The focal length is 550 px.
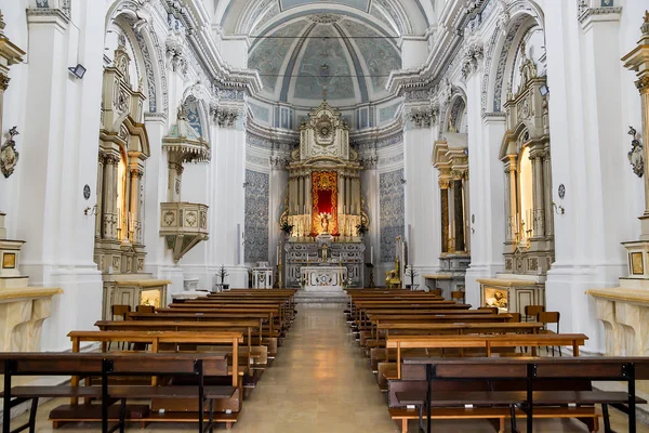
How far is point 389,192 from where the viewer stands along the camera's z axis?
24281 millimetres

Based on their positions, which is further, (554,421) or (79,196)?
(79,196)

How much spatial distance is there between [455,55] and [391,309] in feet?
33.8

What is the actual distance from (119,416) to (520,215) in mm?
9711

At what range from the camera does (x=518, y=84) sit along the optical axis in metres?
12.4

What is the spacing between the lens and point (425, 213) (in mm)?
19453

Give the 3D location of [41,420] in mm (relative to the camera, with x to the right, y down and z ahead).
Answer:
(-2532, 1825, 4895)

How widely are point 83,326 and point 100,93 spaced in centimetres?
357

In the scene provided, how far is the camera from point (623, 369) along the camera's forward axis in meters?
3.78

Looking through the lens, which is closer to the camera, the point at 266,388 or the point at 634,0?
the point at 266,388

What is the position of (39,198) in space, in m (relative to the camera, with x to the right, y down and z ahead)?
(-3.72, -0.23, 7.14)

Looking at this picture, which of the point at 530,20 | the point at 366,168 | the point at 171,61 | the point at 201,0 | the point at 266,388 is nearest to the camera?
the point at 266,388

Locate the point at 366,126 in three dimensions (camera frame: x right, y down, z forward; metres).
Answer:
(1.95, -4.24, 25.67)

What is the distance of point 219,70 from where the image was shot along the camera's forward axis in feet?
62.8

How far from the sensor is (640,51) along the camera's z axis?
6363 mm

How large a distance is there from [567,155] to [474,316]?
9.50 ft

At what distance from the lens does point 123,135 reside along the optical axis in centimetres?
1133

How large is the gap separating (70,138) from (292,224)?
55.2ft

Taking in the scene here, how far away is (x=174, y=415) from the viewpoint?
14.9 feet

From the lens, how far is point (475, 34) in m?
13.8

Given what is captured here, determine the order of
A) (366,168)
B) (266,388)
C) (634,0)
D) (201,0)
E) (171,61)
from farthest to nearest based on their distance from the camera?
(366,168) → (201,0) → (171,61) → (634,0) → (266,388)

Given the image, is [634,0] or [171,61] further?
[171,61]

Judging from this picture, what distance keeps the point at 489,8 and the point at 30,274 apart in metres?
11.3
